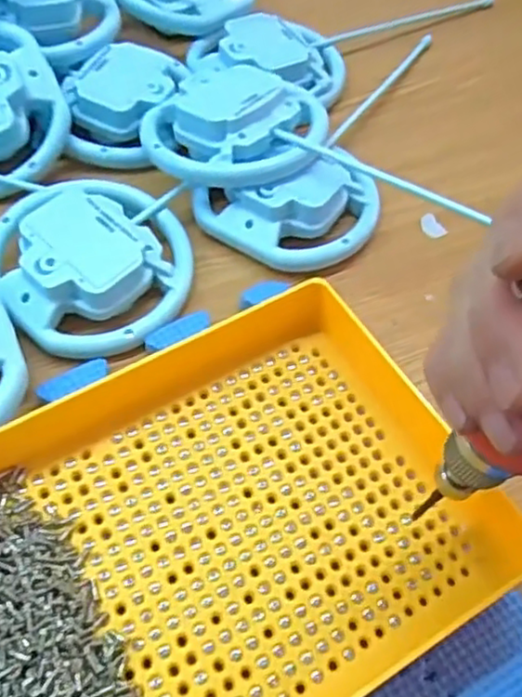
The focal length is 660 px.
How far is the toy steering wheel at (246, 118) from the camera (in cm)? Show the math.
Opposite edges: (145, 151), (325, 109)
Physical size ≈ 10.4 cm
Apparent size = sqrt((325 - 145)^2 + (151 - 109)^2) = 185 px
Depth = focal length * physical size / apparent size = 660 * 10.4 / 185 = 37.1 cm
